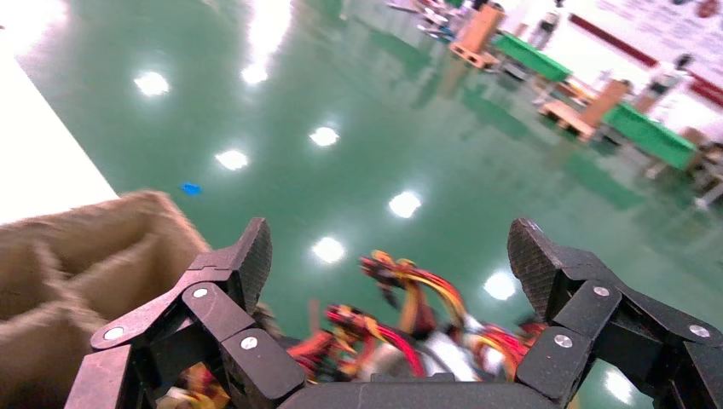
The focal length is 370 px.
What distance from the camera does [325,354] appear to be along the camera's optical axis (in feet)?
0.97

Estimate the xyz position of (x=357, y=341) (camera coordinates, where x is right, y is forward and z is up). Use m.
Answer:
(-0.006, 0.366, -0.131)

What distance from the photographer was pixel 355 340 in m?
0.37

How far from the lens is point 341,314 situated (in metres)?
0.38

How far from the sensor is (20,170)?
594 millimetres

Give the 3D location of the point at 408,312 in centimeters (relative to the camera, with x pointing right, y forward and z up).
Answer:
(4.9, 40.6, -11.3)

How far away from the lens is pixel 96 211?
1.152 ft

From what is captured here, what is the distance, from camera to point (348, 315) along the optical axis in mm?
374

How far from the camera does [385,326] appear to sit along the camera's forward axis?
35.2 cm

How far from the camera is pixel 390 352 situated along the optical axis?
349 mm

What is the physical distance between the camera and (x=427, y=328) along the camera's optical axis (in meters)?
0.39
